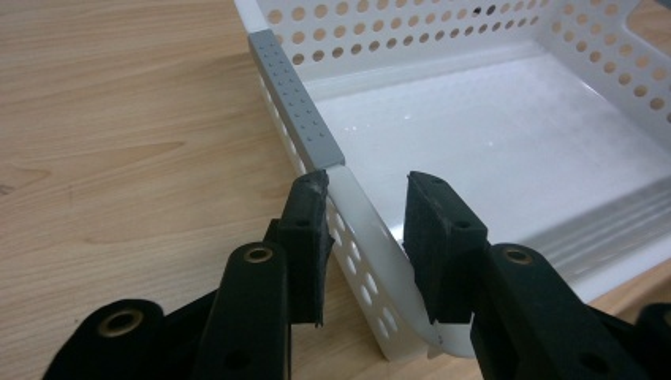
Question: Quick one: the grey dotted strip located at 296,102 or the surface at 638,220, which is farther out from the camera? Answer in a sentence.
Answer: The farther one is the surface at 638,220.

Question: Quick one: the surface at 412,236 or the surface at 331,65, which is farther out from the camera? Answer in a sentence.
Answer: The farther one is the surface at 331,65.

Question: Quick one: the surface at 15,176 or the surface at 532,136, which is farther out from the camera? Answer in a sentence.
Answer: The farther one is the surface at 532,136.

Question: Quick one: the surface at 79,296 or the surface at 174,336, which is farther out from the camera? Answer in a sentence.
Answer: The farther one is the surface at 79,296.

